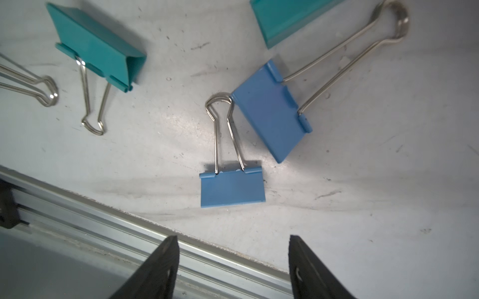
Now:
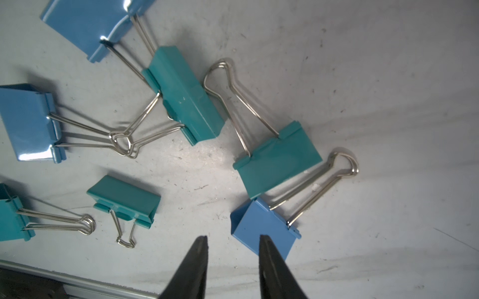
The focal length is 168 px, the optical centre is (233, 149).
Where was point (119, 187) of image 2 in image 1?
[94, 24]
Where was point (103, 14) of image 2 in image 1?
out of view
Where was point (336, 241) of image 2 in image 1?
[348, 152]
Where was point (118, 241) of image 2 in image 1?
[84, 122]
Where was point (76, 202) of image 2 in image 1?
[37, 55]
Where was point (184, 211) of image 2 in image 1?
[173, 84]
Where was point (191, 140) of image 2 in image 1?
out of view
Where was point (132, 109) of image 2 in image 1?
out of view
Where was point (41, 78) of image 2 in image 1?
out of view
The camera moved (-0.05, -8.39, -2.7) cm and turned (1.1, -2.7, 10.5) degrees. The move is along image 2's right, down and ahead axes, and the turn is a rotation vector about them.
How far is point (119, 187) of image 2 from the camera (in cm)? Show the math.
Match in image 1: (94, 24)
Lens distortion: small, but non-square pixels can throw off triangulation
Depth: about 13.8 cm
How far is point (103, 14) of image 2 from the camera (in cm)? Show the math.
Match in image 1: out of view, so can't triangulate
Depth: about 8.8 cm
